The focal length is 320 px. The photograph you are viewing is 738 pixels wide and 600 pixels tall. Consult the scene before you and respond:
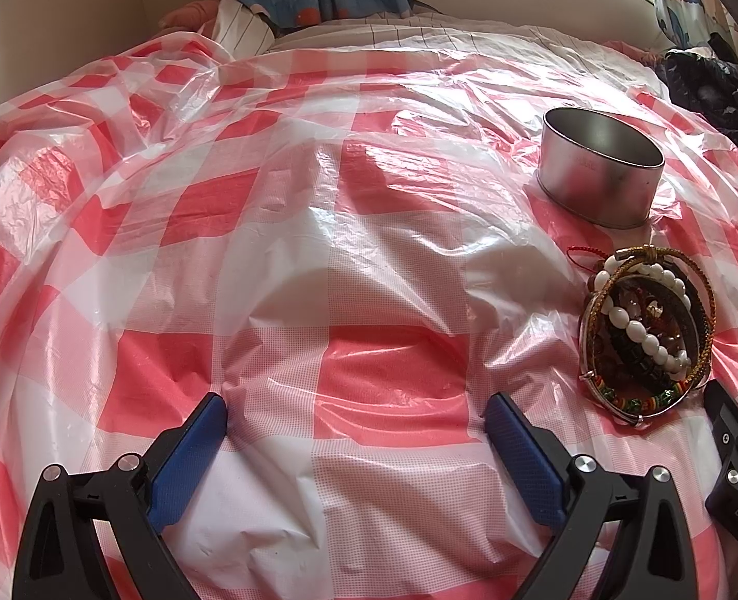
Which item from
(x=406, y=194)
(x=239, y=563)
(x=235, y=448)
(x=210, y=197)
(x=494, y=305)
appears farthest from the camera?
(x=210, y=197)

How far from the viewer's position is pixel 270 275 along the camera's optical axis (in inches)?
4.83

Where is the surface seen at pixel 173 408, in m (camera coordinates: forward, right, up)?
(0.102, -0.076, -0.042)

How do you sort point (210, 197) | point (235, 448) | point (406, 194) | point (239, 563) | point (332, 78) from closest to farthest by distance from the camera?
point (239, 563) < point (235, 448) < point (406, 194) < point (210, 197) < point (332, 78)

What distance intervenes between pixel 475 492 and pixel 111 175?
35.5 centimetres

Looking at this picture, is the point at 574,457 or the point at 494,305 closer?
the point at 574,457

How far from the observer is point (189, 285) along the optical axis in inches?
5.28

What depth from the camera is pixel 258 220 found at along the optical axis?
0.469 feet

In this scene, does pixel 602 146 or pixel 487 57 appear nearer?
pixel 602 146

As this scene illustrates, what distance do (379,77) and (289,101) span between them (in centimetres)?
14.5

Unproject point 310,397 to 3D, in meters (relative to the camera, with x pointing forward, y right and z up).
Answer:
(0.100, -0.019, -0.032)

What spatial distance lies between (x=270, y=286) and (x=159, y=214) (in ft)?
0.390

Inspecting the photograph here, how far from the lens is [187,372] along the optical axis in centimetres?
11.5

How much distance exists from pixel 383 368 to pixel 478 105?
0.283 meters

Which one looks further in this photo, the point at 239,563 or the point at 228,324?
the point at 228,324

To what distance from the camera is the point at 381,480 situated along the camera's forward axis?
0.081 meters

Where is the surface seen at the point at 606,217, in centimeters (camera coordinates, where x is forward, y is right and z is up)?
(15.9, 15.5, 5.4)

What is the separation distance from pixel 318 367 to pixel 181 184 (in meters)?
0.171

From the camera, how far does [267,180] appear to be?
0.159m

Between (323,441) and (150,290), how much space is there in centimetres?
12.0

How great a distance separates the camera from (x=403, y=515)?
74 mm

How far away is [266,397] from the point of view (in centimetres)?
10.1

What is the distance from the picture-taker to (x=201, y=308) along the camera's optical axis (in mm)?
127
